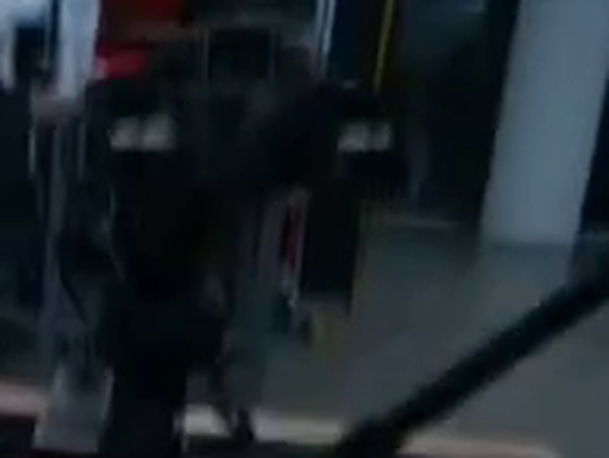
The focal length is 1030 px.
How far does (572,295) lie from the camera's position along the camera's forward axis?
2.477 ft

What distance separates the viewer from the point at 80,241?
93.1 cm

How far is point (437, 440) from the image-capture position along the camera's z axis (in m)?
0.891

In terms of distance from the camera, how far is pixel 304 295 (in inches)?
181.34

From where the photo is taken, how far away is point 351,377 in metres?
3.872

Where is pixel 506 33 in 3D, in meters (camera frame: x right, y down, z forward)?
(0.881, -0.887, 5.256)

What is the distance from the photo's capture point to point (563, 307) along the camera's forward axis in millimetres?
754

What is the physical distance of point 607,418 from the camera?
3.823 m

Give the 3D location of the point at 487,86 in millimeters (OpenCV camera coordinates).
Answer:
(810, -648, 5281)

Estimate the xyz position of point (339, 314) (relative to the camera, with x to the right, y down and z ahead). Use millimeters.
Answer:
(135, 381, 4684)

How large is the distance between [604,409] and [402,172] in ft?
11.398

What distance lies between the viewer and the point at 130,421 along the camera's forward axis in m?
0.741

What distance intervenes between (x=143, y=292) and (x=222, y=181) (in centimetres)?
15.0

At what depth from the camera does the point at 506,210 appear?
5.349m
